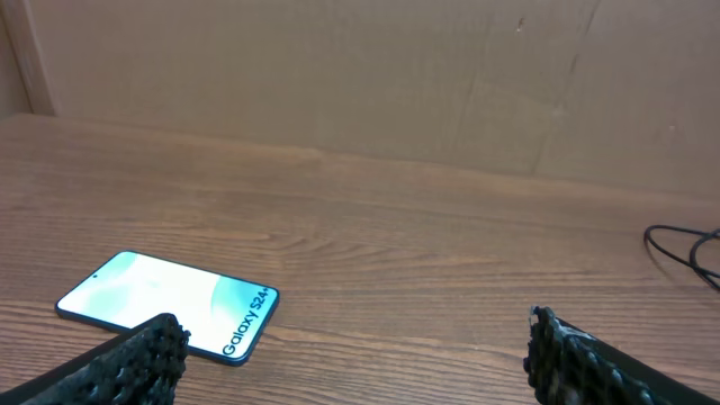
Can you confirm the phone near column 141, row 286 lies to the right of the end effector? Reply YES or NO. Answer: NO
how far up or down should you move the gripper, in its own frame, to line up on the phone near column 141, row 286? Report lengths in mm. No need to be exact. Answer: down: 123 millimetres
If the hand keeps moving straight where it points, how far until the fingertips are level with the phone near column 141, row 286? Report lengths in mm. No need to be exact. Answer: 170 millimetres
